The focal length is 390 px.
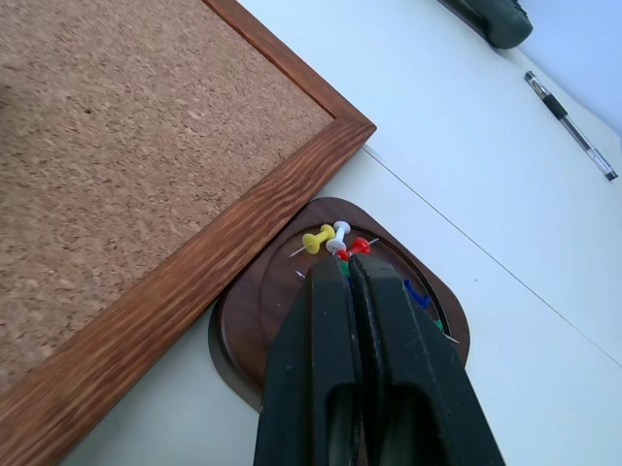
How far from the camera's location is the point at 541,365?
0.622 feet

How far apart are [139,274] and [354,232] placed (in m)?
0.084

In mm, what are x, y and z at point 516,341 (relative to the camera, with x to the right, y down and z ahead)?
(106, 53, 189)

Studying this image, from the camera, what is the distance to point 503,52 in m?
0.456

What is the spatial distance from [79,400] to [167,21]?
157mm

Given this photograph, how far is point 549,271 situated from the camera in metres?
0.243

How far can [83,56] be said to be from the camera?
13.5 cm

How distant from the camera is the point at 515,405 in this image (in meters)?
0.165

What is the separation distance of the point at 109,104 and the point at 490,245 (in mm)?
206

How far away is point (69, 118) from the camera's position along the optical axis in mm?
120

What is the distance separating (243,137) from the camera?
6.08 inches

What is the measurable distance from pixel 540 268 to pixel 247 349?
210mm

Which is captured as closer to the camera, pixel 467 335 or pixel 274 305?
pixel 274 305

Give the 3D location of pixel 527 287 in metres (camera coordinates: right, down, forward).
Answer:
(0.130, 0.031, 0.222)

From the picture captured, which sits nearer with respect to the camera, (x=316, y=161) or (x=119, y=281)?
(x=119, y=281)

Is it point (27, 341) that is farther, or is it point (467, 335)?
point (467, 335)

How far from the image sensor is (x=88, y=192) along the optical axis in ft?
0.366
